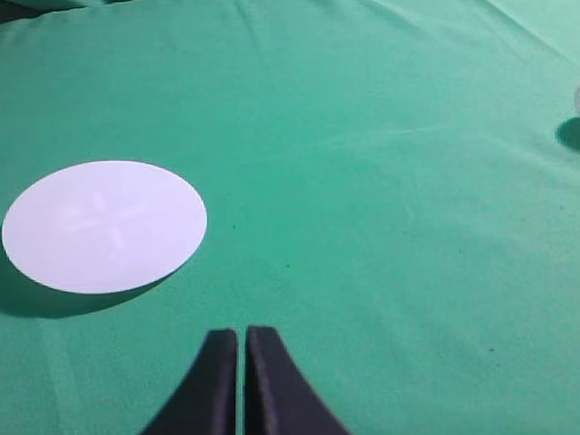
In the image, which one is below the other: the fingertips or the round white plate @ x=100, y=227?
the fingertips

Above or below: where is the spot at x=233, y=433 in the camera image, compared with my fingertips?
below

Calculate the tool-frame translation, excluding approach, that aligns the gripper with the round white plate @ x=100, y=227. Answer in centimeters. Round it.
8 centimetres left / 5 centimetres down

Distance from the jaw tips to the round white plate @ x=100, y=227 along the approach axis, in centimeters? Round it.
21 centimetres

